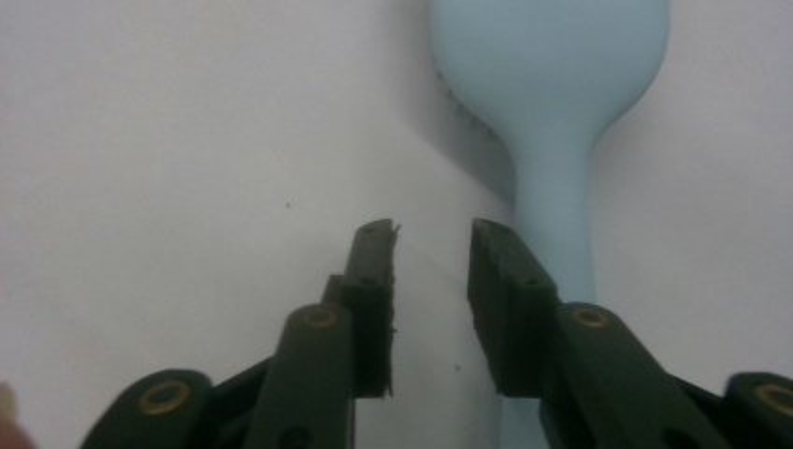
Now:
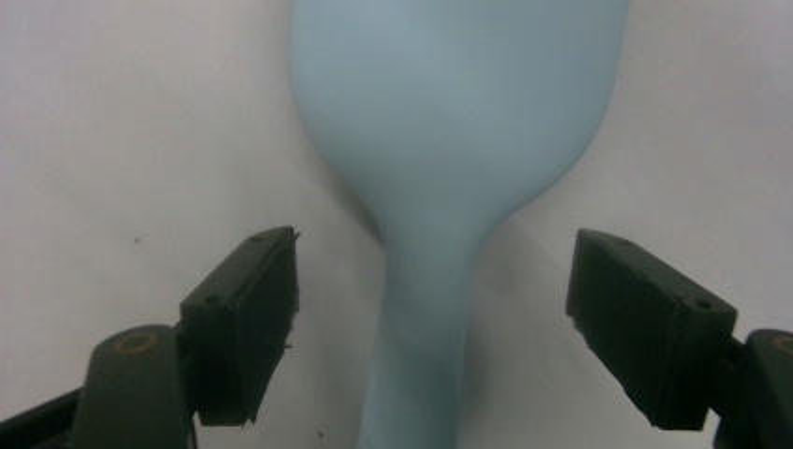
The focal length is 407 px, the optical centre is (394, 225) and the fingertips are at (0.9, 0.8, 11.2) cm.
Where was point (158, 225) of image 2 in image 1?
[305, 191]
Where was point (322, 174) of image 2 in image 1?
[439, 137]
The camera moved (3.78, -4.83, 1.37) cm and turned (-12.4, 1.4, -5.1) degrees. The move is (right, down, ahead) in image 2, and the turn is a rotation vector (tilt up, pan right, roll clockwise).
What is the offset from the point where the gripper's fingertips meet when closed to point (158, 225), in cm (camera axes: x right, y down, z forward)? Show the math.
In image 1: (305, 191)
Lens distortion: small
Without the rotation = (305, 191) rotated by (12.4, -1.4, 5.1) degrees = (298, 90)
Shift in x = 298 - 158 = 140 px
Pixels from centre = 298 - 394 = -96 px
Depth = (focal length * move right - pixels from centre * move ahead) / shift = (407 * 3.78 - (-96) * 1.37) / 140 = (1538.46 - (-131.52)) / 140 = 1669.98 / 140 = 11.9 cm
Right of the camera = (x - centre x) * depth / focal length = (158 - 394) * 11.9 / 407 = -6.9 cm
Down from the camera = (y - centre y) * depth / focal length = (225 - 225) * 11.9 / 407 = 0.0 cm
Offset = (right, down, depth) - fingertips = (-6.9, 0.0, 11.9) - (0.9, 0.8, 11.2) = (-7.8, -0.8, 0.7) cm
Is that point where the fingertips would close? no
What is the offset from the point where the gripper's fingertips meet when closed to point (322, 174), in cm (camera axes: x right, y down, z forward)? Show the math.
In image 1: (439, 137)
Lens distortion: small
Without the rotation = (439, 137) rotated by (12.4, -1.4, 5.1) degrees = (444, 44)
Shift in y = 44 - 174 = -130 px
Pixels from centre = 44 - 225 = -181 px
Depth = (focal length * move down - pixels from centre * move ahead) / shift = (407 * (-4.83) - (-181) * 1.37) / (-130) = (-1965.81 - (-247.97)) / (-130) = -1717.84 / (-130) = 13.2 cm
Right of the camera = (x - centre x) * depth / focal length = (322 - 394) * 13.2 / 407 = -2.3 cm
Down from the camera = (y - centre y) * depth / focal length = (174 - 225) * 13.2 / 407 = -1.7 cm
Offset = (right, down, depth) - fingertips = (-2.3, -1.7, 13.2) - (0.9, 0.8, 11.2) = (-3.2, -2.5, 2.0) cm
Is that point where the fingertips would close? no
